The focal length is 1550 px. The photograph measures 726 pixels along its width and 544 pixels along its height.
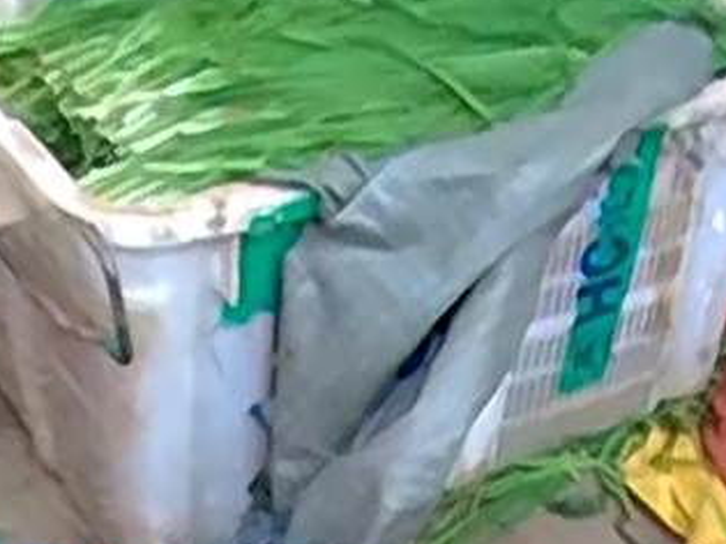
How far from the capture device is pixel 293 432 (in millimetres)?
1155

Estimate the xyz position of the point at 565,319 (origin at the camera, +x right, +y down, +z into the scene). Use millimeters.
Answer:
(180, 42, 1368)

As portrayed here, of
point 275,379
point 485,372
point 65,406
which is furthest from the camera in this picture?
point 65,406

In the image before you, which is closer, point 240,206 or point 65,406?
point 240,206

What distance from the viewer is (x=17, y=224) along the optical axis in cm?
118.9

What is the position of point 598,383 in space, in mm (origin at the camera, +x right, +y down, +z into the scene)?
(223, 107, 1462)

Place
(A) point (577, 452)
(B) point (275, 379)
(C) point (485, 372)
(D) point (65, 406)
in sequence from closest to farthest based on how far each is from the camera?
(C) point (485, 372)
(B) point (275, 379)
(D) point (65, 406)
(A) point (577, 452)

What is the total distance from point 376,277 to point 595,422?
1.479 ft

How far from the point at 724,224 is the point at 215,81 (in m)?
0.548

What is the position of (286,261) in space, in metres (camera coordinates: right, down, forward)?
(-0.054, -0.008, 1.121)

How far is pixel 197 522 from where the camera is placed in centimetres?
122.6

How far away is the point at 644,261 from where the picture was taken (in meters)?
1.413

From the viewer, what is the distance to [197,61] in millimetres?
1166

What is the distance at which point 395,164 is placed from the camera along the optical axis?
1.088 meters

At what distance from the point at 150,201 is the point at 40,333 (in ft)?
0.780

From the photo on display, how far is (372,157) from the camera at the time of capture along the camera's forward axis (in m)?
1.144

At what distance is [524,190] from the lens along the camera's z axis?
109.7 centimetres

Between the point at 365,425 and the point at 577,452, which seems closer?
the point at 365,425

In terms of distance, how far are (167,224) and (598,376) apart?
0.544m

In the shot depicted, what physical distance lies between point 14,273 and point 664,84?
53.5 centimetres

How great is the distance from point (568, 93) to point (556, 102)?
1.5 cm

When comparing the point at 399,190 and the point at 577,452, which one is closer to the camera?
the point at 399,190

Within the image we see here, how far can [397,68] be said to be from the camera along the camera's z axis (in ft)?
4.033
